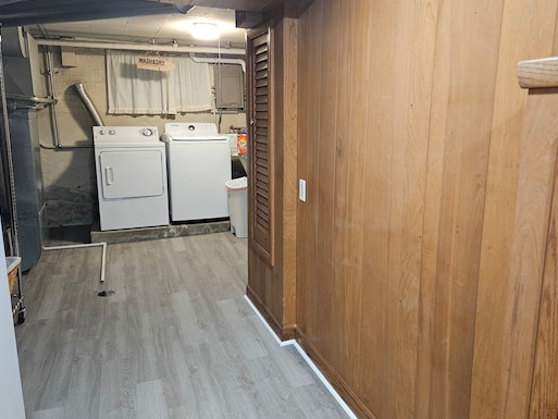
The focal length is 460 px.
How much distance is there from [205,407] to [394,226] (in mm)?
1287

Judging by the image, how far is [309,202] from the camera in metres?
2.43

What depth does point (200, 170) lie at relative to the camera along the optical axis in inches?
208

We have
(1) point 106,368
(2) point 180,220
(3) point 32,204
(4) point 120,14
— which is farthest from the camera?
(2) point 180,220

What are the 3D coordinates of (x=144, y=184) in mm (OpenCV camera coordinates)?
(-1441, -268, 5022)

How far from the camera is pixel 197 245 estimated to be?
487cm

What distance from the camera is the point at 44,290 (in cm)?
369

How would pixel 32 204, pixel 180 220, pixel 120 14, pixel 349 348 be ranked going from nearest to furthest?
1. pixel 349 348
2. pixel 120 14
3. pixel 32 204
4. pixel 180 220

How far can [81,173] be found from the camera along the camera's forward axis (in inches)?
226

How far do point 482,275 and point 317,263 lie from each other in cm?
120

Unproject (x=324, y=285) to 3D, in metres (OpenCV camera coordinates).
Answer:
(0.23, 0.38, 2.32)

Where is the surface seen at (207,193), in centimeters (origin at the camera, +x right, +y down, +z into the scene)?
(-82, -19, 535)

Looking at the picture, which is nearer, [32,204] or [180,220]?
[32,204]

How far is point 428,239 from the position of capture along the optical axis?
1.49 m

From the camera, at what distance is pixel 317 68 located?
222 centimetres

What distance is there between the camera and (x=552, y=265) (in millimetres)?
756

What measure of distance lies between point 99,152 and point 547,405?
15.6 feet

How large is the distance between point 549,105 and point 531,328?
0.39m

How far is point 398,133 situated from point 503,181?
0.50m

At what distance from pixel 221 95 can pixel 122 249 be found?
94.6 inches

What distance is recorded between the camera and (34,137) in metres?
4.68

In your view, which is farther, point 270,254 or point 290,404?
point 270,254

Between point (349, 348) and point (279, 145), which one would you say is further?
point (279, 145)
